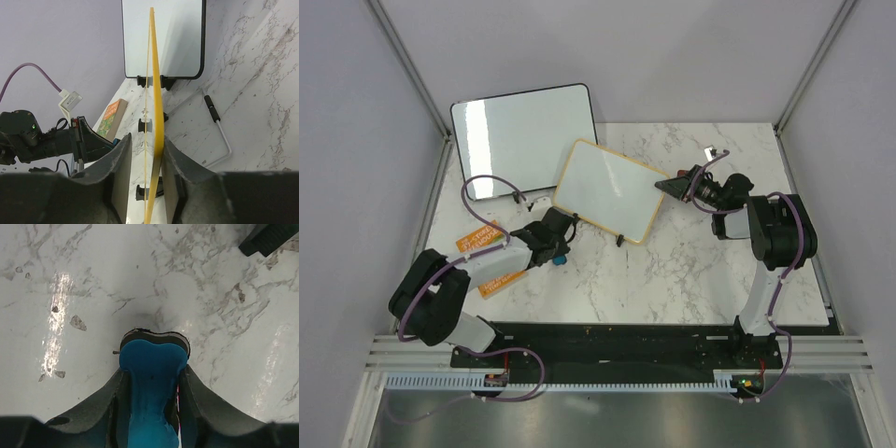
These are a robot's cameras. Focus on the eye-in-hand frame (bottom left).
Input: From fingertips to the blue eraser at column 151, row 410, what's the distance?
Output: 23 millimetres, roughly.
